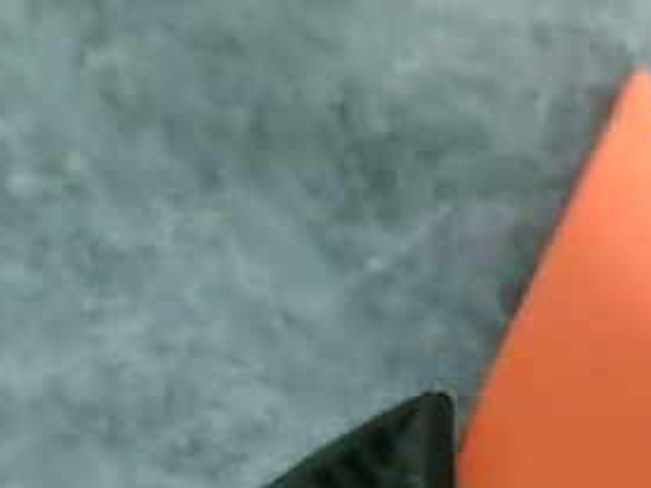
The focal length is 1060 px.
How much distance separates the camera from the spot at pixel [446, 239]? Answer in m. 0.123 m
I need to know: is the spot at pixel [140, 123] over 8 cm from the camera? yes
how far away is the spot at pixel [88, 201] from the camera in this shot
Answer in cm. 13.8 cm
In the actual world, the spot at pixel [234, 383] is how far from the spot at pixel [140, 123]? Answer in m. 0.033 m
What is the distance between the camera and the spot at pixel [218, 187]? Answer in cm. 13.2 cm
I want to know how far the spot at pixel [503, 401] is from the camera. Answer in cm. 11.8 cm
